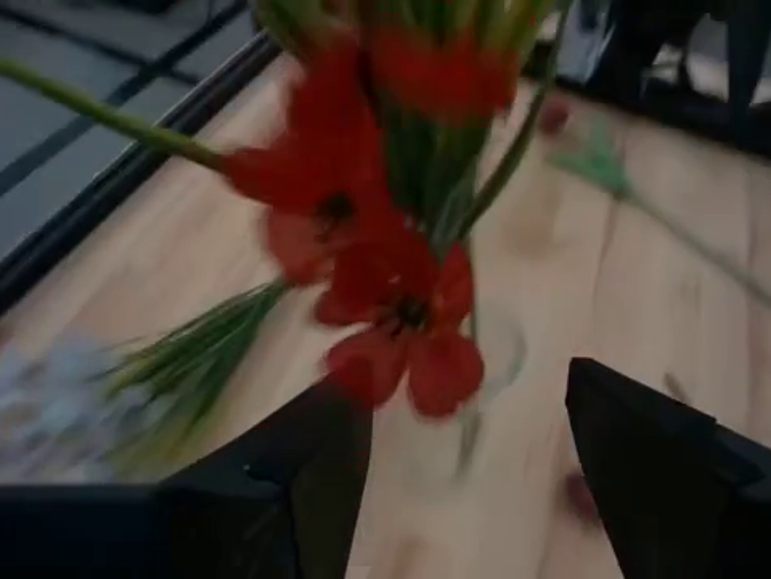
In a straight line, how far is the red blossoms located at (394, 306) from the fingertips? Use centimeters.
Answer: 2.5 centimeters.
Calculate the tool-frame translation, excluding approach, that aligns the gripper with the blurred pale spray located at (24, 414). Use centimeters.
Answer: Left by 23.9 centimeters, then down by 10.7 centimeters.
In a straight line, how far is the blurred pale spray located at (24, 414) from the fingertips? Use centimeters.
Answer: 30.2 centimeters.
